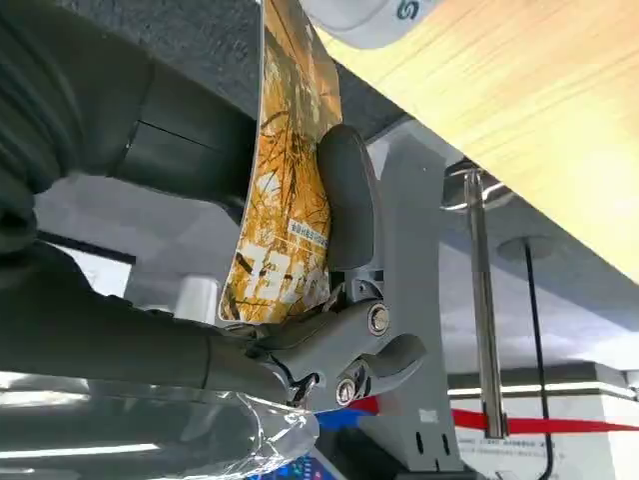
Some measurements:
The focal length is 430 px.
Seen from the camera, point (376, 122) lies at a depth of 1.37 m.
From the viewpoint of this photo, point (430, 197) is 1.42 m away.
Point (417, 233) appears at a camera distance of 1.32 m.
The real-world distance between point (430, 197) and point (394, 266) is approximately 0.34 m.
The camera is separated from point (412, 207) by 1.35 m.
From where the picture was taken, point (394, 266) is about 1.22 m away.
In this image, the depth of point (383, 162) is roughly 1.49 m.
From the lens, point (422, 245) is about 1.32 m away.
